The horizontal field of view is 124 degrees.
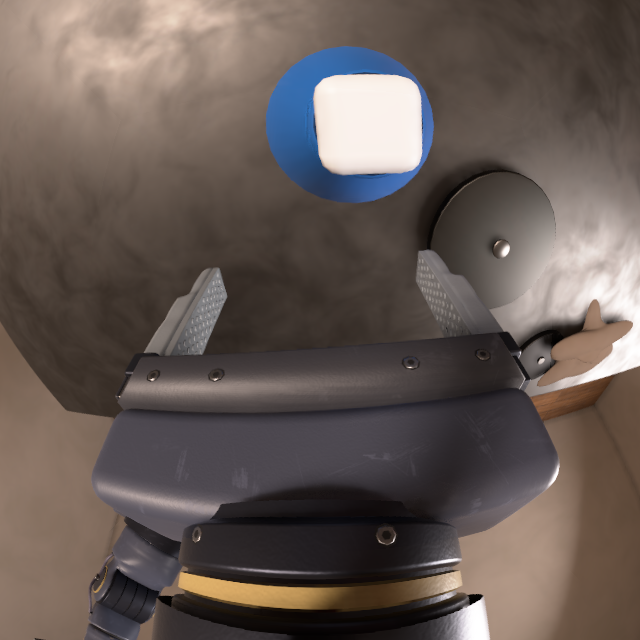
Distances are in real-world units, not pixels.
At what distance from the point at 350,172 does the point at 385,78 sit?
2.7cm

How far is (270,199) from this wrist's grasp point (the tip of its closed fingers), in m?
0.094

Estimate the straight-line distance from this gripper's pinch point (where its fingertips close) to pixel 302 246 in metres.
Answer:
0.087

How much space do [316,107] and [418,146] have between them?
1.09 inches

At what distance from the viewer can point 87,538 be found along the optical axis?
1127 mm

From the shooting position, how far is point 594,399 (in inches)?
68.44

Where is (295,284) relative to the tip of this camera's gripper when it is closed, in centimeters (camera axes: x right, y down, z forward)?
(-2.1, -0.6, 10.1)

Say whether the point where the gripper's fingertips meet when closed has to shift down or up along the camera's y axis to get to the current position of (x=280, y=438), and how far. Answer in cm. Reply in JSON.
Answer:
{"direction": "down", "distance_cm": 5.1}

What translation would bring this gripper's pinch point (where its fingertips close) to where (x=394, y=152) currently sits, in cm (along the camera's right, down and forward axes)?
(1.9, -1.5, -9.8)

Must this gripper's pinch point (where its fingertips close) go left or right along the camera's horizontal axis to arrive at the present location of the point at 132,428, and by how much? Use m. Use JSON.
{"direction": "left", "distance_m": 0.046}

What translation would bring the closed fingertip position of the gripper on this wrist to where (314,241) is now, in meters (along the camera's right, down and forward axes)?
(-0.004, -0.038, 0.076)

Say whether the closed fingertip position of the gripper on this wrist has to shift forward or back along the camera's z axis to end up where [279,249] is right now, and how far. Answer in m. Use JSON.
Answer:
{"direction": "forward", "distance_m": 0.080}

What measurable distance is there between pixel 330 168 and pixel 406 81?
3.1cm

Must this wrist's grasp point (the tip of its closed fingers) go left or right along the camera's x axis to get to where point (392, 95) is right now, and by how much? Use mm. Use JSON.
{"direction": "right", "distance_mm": 18}

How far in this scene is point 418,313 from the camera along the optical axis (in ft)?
0.927

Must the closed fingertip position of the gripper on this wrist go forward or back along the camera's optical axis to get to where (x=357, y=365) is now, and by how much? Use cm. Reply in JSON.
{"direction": "back", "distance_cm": 8.9}

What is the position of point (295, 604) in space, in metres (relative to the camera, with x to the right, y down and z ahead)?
(-0.003, 0.038, 0.026)

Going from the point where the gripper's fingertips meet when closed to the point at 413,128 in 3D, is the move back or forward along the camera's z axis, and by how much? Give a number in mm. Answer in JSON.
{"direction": "back", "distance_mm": 102}

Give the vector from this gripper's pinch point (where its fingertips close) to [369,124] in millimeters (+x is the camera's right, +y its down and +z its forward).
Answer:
(13, -21, -102)

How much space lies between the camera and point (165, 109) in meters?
0.164
